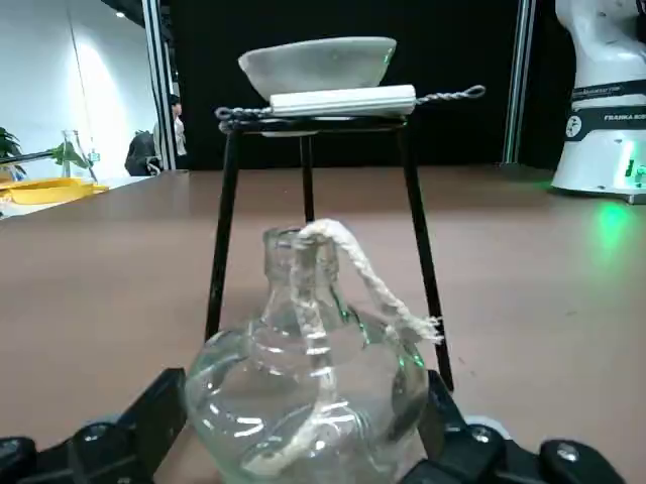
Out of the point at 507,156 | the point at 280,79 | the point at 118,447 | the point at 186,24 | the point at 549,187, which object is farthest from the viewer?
the point at 507,156

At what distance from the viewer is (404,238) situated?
453 millimetres

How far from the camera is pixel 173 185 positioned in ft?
3.142

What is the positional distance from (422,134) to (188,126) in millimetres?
771

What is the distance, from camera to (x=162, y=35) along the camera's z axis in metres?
1.172

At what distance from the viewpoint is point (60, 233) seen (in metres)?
0.509

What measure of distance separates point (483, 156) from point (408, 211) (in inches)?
34.40

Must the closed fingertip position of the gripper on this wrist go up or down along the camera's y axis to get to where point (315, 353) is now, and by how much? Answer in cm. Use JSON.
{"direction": "up", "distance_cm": 1.9}

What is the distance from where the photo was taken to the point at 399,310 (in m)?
0.151

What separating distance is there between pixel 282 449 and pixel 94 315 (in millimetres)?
228

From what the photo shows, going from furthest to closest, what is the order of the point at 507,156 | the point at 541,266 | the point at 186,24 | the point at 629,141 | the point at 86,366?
the point at 507,156
the point at 186,24
the point at 629,141
the point at 541,266
the point at 86,366

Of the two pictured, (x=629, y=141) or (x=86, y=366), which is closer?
(x=86, y=366)

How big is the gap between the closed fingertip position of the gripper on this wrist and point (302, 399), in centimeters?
4.5

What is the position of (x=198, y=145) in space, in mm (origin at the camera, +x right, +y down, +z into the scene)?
(-418, -338, 1292)

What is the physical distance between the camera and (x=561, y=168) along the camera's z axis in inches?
28.09

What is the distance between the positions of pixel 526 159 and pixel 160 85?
46.99 inches

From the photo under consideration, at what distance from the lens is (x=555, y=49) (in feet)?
3.644

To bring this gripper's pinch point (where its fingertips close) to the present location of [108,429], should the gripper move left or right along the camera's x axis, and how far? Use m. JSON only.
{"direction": "left", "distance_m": 0.046}

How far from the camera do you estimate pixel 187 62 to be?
4.002 ft

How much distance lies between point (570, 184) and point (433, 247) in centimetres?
43.1

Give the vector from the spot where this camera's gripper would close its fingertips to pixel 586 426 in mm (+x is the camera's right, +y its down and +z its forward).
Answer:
(119, 25, 8)

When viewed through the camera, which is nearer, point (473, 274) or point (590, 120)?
point (473, 274)

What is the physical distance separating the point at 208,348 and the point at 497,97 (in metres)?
1.397

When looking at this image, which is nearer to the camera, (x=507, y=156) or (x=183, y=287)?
(x=183, y=287)

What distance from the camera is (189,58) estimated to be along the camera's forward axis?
1.218 m

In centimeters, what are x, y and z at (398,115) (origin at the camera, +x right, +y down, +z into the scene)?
(2.8, -5.1, 15.2)

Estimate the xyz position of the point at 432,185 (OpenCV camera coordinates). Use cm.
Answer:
(24.0, -14.0, 87.3)
